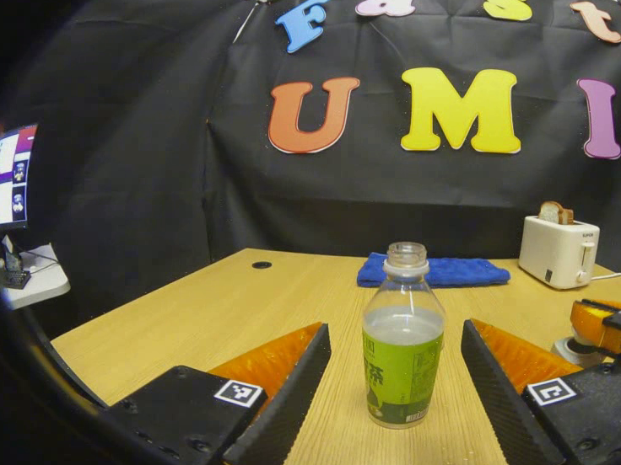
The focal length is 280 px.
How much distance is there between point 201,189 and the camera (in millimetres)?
874

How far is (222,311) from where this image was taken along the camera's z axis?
1.491 feet

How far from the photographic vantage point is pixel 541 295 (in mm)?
372

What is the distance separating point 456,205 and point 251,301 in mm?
569

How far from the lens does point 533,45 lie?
43.9cm

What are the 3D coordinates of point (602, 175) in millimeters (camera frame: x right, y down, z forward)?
(782, -176, 395)

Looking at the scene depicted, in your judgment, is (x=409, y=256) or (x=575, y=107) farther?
(x=575, y=107)

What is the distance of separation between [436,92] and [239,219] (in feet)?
2.494

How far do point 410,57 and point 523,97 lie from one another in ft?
1.236

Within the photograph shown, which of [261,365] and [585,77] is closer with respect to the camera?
[261,365]

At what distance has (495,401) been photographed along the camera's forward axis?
65 mm

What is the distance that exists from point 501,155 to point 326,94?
567 mm

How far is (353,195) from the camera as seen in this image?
0.739m

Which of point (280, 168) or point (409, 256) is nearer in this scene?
point (409, 256)

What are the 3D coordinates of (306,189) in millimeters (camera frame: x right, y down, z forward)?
(-14, -140, 789)

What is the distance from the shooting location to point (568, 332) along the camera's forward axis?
23.8cm

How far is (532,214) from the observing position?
1.818 feet
